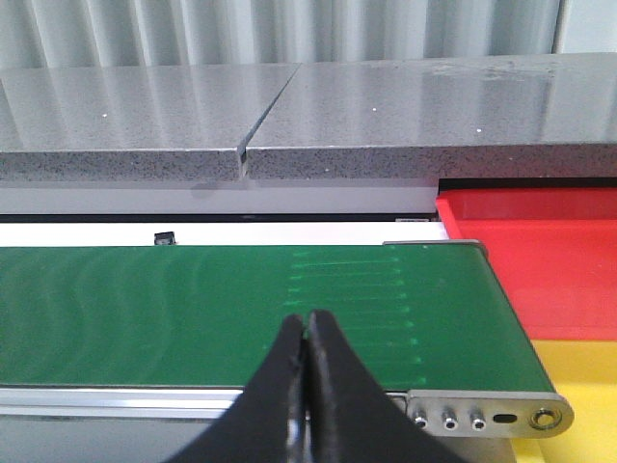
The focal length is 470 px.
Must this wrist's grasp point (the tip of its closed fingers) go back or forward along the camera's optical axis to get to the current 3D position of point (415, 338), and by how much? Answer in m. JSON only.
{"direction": "forward", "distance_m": 0.159}

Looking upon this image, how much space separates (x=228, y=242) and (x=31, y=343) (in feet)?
0.847

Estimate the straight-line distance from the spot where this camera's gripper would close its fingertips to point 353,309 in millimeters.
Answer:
190

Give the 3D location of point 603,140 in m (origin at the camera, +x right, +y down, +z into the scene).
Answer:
(0.304, -0.082, 0.489)

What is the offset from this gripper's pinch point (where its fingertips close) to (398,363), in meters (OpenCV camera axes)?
(0.047, 0.045, 0.142)

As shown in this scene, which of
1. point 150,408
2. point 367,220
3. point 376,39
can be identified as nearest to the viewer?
point 150,408

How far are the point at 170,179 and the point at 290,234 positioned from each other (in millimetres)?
152

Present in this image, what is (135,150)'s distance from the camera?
0.530 meters

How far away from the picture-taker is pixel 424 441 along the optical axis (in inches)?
2.57

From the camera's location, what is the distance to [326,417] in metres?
0.074

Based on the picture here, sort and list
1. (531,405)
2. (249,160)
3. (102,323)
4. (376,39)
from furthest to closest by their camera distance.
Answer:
(376,39) > (249,160) > (102,323) > (531,405)

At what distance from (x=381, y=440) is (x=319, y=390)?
0.069ft

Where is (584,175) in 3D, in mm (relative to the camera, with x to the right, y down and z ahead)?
(291, -47, 499)

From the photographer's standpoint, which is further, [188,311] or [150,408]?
[188,311]

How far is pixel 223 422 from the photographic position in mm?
71

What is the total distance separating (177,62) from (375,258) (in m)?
0.919

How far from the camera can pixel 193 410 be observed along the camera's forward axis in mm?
253

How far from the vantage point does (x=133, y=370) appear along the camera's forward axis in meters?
0.264

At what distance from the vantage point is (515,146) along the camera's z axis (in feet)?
1.616

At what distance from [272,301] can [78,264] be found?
0.527ft

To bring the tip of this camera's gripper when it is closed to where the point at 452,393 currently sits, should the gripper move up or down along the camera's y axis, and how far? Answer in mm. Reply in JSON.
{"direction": "down", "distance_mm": 54}

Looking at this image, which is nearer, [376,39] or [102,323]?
[102,323]

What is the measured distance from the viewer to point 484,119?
1.900 ft

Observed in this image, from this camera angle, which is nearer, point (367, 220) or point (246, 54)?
point (367, 220)

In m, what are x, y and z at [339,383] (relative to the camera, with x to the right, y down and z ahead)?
(0.006, 0.028, 0.081)

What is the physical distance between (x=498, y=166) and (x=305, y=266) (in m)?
0.272

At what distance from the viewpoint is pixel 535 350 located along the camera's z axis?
264 millimetres
